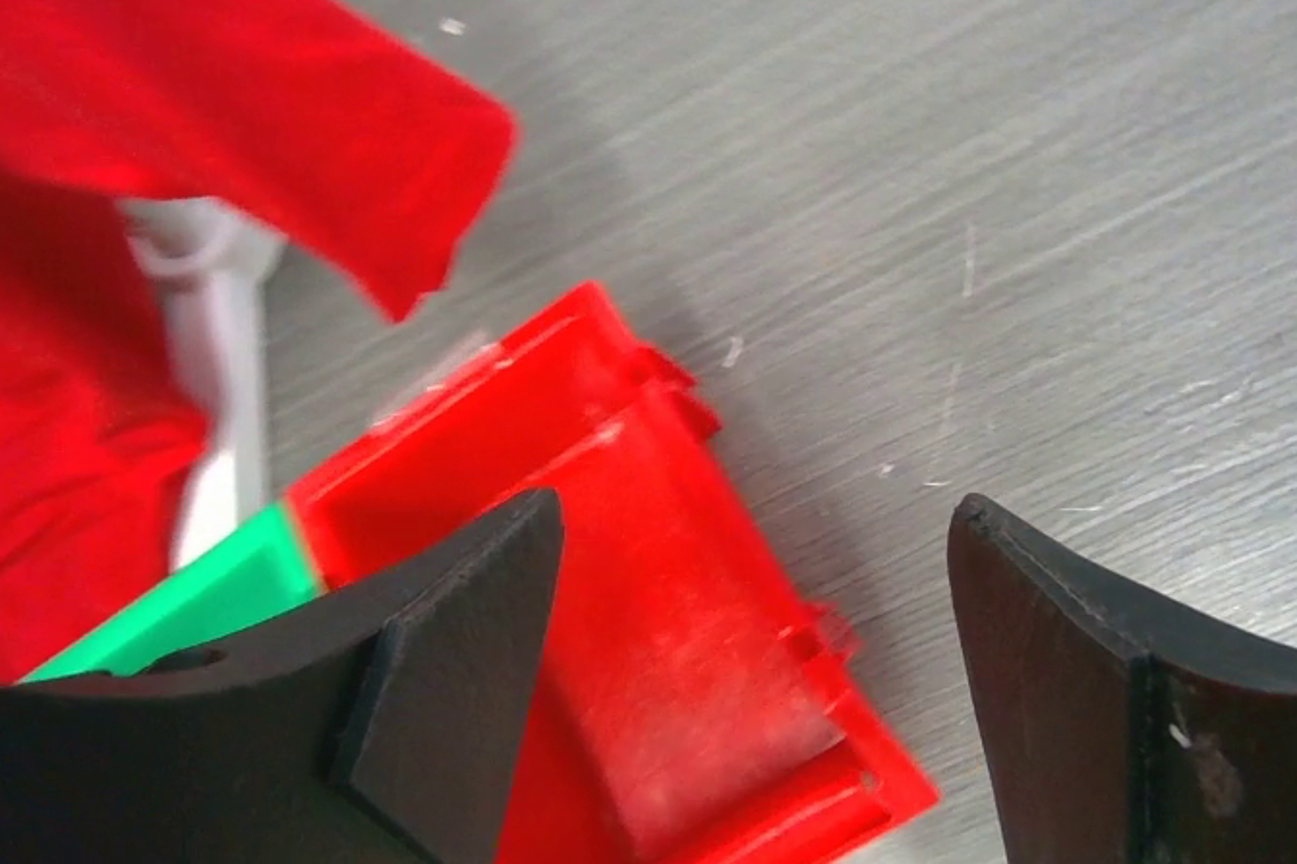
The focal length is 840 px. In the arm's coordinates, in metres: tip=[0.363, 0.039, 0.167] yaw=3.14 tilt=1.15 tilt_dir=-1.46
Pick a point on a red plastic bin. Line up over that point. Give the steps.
Red plastic bin: at (710, 752)
Where the gripper would land: (863, 569)
Gap right in the picture ≈ -0.055 m
Gap up in the picture ≈ -0.060 m
Picture right, in the arm's axes = (cos(yaw), sin(yaw)) = (cos(3.14), sin(3.14)) = (-1.000, 0.002)
Picture up, in the arm's axes = (-sin(yaw), cos(yaw)) = (-0.002, -1.000)
Move = gap right × picture right + gap up × picture up = -0.055 × (-1.000, 0.002) + (-0.060) × (-0.002, -1.000) = (0.055, 0.060) m
New position = tip + move = (0.363, 0.039) + (0.055, 0.060) = (0.418, 0.099) m
Distance to move = √(0.055² + 0.060²) = 0.081 m
Lined up already (within 0.02 m)? 0.081 ≥ 0.02, so no
